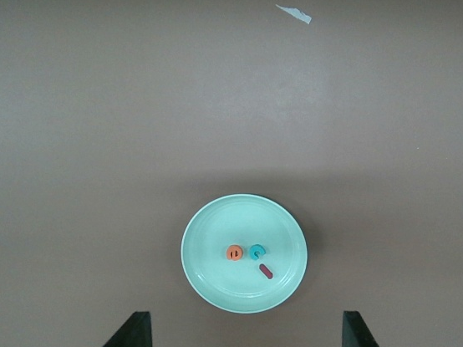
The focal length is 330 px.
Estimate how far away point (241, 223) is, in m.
0.515
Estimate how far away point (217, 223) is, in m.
0.516
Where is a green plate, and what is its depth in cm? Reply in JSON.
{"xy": [244, 221], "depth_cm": 51.4}
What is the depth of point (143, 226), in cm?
52.5
